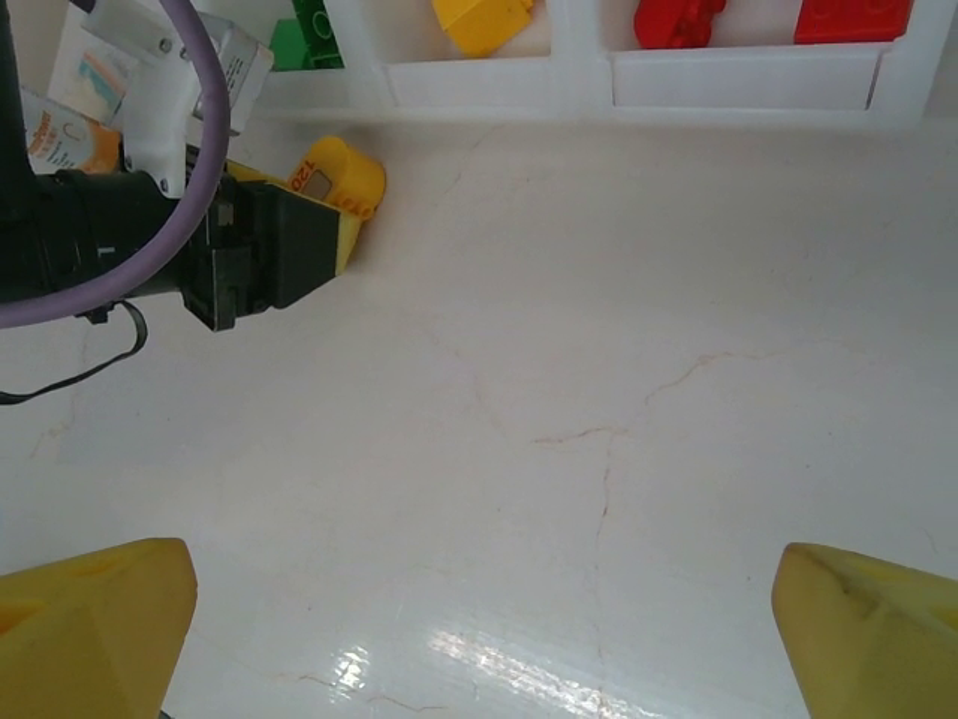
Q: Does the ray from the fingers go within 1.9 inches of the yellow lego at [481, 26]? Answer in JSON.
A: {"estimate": false}
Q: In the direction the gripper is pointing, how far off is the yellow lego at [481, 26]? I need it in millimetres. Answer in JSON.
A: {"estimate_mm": 274}
